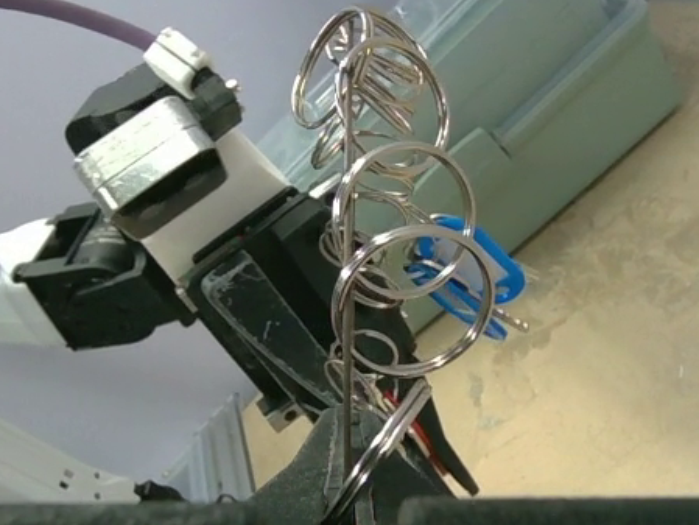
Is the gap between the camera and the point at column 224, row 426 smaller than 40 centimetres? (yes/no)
No
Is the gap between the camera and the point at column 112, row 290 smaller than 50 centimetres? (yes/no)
Yes
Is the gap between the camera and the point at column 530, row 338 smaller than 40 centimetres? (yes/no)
No
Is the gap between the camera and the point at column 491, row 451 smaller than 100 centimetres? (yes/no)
Yes
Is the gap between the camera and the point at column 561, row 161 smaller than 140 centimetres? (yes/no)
Yes
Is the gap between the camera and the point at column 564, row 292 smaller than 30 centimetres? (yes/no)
No
